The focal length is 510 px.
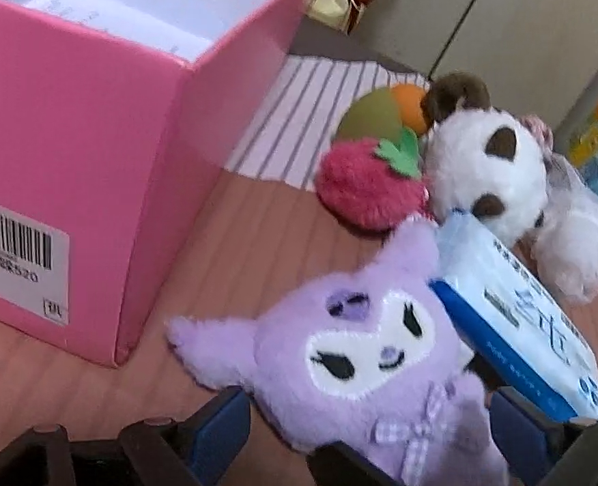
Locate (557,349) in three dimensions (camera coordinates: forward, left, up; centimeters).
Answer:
(21.2, -12.0, -4.9)

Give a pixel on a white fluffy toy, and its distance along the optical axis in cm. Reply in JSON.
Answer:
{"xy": [575, 244], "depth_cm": 27.9}

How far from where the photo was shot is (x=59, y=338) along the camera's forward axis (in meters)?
0.150

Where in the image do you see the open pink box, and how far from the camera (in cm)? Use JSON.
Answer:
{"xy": [39, 80], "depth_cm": 9.3}

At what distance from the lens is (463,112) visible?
0.938 feet

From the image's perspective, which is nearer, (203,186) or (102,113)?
(102,113)

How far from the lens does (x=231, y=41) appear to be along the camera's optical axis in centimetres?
11.4

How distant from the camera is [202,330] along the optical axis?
0.171m

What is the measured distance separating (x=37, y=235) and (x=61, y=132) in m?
0.034

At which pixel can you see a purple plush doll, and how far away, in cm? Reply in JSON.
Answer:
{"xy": [374, 374], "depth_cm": 15.6}

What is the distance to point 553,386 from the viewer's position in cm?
19.6

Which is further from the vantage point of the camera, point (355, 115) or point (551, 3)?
point (551, 3)

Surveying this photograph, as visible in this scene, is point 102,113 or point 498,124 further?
point 498,124

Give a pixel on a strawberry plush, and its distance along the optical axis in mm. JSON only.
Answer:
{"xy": [371, 183], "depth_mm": 247}

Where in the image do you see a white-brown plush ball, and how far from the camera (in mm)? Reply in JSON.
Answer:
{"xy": [490, 176], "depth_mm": 255}

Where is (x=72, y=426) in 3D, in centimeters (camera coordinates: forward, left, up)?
(14.0, 7.2, -5.5)

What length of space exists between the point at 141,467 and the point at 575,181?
0.324 m

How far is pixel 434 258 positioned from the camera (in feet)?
0.634

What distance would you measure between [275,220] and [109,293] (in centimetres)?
12.8

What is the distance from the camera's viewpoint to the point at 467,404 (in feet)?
0.526

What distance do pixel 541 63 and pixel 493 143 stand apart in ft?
2.998

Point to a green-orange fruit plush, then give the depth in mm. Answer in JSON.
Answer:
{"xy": [384, 111], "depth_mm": 296}

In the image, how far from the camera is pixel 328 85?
0.387 meters
